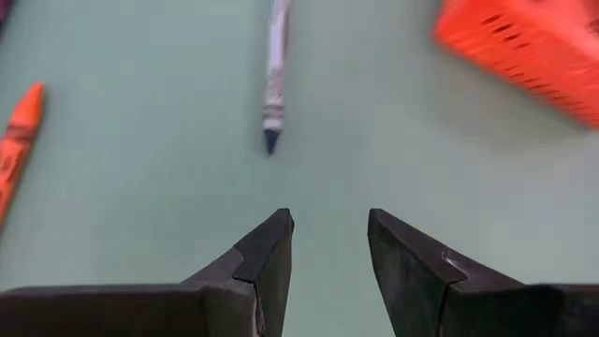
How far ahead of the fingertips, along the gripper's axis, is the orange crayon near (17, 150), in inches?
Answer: 0.5 inches in the pointing direction.
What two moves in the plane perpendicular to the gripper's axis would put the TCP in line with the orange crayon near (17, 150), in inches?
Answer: Go 4.7 inches left and 0.9 inches up.
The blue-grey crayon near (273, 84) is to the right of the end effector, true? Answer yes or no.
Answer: no
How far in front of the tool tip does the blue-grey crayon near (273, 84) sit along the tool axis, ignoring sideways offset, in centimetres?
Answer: Roughly 4.7 centimetres.
